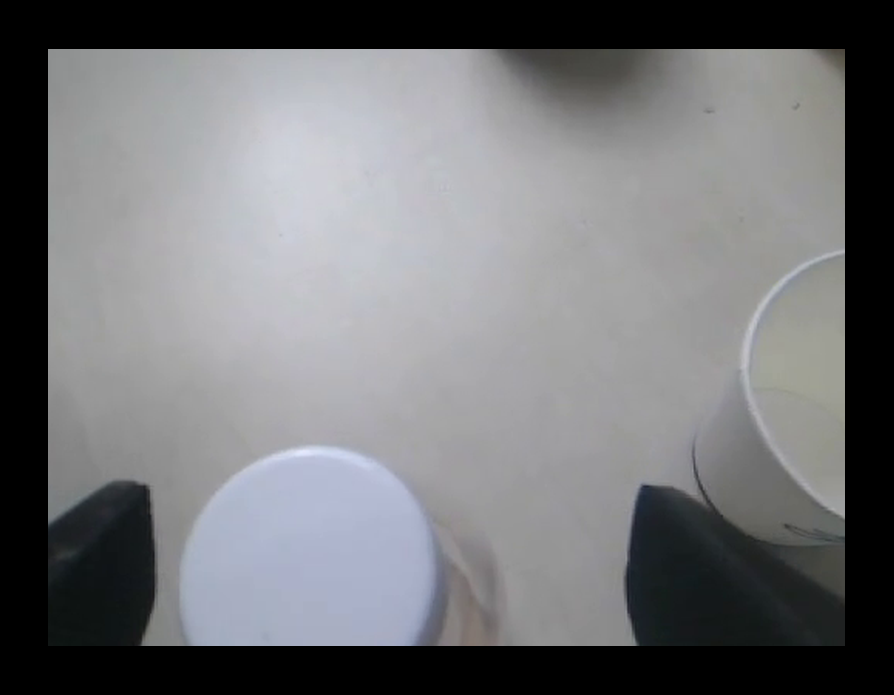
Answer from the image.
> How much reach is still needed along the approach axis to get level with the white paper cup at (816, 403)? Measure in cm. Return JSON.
{"answer_cm": 13.6}
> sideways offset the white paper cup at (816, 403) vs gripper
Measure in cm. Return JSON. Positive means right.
{"right_cm": 14.5}
